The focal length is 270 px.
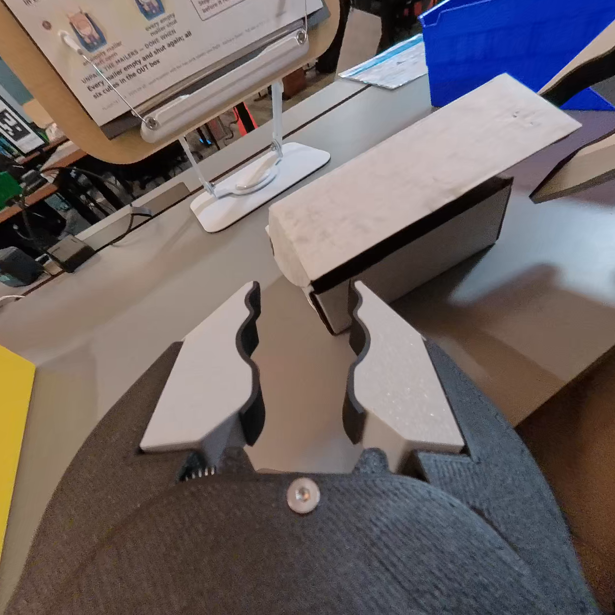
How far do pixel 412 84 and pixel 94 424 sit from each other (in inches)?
27.21

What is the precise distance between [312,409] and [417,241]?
12.9 centimetres

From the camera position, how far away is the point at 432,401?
2.84 inches

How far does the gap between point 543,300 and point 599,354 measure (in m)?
0.042

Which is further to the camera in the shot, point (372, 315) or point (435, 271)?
point (435, 271)

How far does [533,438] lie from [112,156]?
0.474 m

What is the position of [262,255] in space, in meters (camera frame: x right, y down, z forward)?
(-0.052, -0.060, 0.318)

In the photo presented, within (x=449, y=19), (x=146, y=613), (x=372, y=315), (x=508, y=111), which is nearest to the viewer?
(x=146, y=613)

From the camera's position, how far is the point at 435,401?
7.2cm

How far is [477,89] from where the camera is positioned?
171 mm

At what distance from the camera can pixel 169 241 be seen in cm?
43.0

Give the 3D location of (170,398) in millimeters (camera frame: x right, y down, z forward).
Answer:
(-37, 25, 73)

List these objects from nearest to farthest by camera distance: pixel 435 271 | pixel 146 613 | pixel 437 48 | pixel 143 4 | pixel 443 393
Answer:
1. pixel 146 613
2. pixel 443 393
3. pixel 435 271
4. pixel 143 4
5. pixel 437 48

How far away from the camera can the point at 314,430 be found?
17.3cm

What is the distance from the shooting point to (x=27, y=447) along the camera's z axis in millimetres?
249

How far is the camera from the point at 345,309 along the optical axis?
191 millimetres

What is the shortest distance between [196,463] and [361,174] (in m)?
0.173

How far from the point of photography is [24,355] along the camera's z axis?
0.359m

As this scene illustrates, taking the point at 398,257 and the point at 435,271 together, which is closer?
the point at 398,257

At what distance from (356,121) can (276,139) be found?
5.83 inches

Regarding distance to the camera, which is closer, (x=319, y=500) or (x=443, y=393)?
(x=319, y=500)

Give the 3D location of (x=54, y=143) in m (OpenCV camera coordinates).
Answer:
(-2.025, -1.310, 2.190)

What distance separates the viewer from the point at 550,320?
0.547ft
